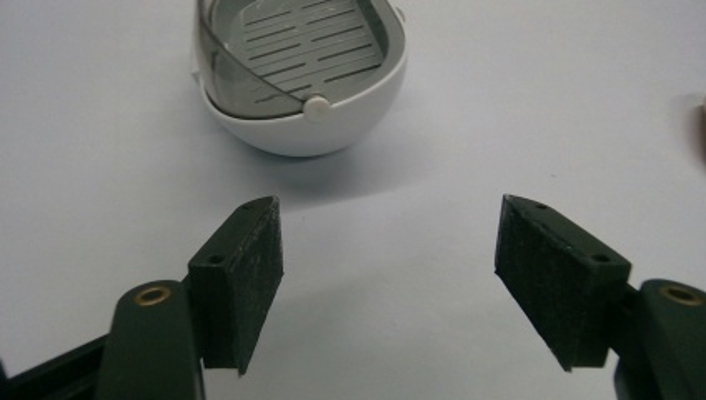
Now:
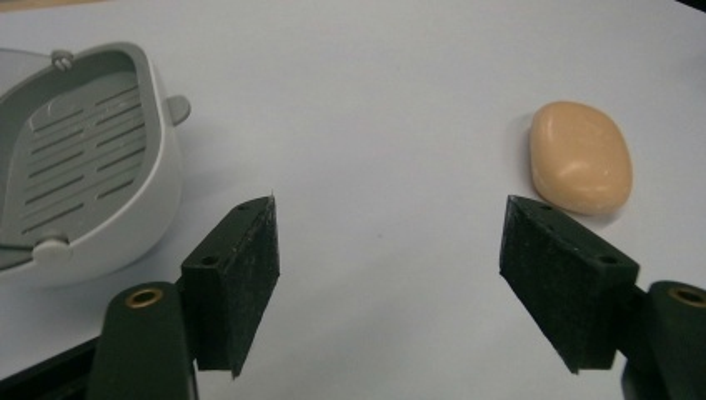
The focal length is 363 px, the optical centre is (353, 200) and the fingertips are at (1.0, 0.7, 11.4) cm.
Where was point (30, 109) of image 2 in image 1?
[242, 4]
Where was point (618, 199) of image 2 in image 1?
out of view
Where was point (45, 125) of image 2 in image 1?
[256, 21]
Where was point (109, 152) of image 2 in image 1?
[327, 46]
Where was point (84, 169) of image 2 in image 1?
[304, 57]
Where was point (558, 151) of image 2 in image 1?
out of view
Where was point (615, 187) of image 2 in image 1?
out of view
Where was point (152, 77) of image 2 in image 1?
out of view
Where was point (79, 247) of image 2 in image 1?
[335, 110]
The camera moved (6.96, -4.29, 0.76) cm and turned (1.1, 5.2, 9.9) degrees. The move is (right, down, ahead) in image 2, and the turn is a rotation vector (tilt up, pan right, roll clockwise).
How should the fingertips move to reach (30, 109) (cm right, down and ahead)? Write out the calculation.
In image 1: (242, 4)
Lens distortion: small
Corrected for the turn = (242, 4) rotated by (-1.1, -5.2, -9.9) degrees = (173, 31)
Disparity in x = 173 - 30 = 143 px
Pixels from centre = 173 - 353 = -180 px
Depth = (focal length * move right - pixels from centre * move ahead) / disparity = (363 * 6.96 - (-180) * 0.76) / 143 = (2526.48 - (-136.8)) / 143 = 2663.28 / 143 = 18.6 cm
Right of the camera: about -16.7 cm
Down from the camera: about -4.8 cm
Offset = (right, down, depth) - fingertips = (-16.7, -4.8, 18.6) - (1.0, 0.7, 11.4) = (-17.7, -5.5, 7.2) cm
Is that point where the fingertips would close? no
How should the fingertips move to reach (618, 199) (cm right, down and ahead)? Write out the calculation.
In image 1: out of view, so can't triangulate
Depth: about 19.5 cm
Right of the camera: about 14.4 cm
Down from the camera: about -0.1 cm
Offset = (right, down, depth) - fingertips = (14.4, -0.1, 19.5) - (1.0, 0.7, 11.4) = (13.4, -0.8, 8.1) cm
Is that point where the fingertips would close? no
